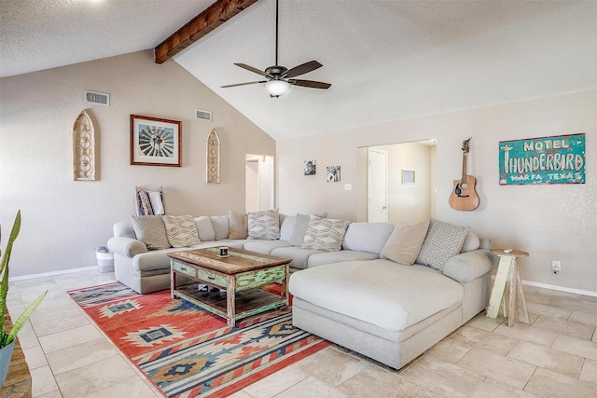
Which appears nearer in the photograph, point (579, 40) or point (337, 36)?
point (579, 40)

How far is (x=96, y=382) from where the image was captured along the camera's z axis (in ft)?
6.79

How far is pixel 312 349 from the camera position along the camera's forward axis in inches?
97.2

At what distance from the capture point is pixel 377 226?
411 cm

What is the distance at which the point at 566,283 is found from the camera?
4023 millimetres

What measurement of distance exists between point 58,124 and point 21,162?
69 cm

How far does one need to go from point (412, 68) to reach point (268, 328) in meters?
3.64

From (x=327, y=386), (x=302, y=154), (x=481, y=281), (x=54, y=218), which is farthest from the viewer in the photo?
(x=302, y=154)

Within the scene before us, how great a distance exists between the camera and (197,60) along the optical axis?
568 cm

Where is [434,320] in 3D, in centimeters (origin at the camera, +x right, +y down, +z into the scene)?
(97, 86, 243)

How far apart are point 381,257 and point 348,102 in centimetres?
299

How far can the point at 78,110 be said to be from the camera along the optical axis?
16.2 feet

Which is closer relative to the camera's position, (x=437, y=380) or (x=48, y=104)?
(x=437, y=380)

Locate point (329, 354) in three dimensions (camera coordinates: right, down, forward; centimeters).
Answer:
(22, 110, 240)

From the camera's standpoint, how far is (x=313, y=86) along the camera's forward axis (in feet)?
12.5

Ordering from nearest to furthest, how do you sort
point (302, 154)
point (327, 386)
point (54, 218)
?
point (327, 386), point (54, 218), point (302, 154)

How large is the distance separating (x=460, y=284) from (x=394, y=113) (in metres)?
3.41

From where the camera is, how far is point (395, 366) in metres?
2.13

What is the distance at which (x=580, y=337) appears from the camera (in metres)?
2.72

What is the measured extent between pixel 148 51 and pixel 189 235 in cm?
320

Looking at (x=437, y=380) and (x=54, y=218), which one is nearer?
(x=437, y=380)

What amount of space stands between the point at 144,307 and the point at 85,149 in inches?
115

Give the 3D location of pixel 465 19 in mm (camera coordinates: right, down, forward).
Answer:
(1679, -1815, 3439)
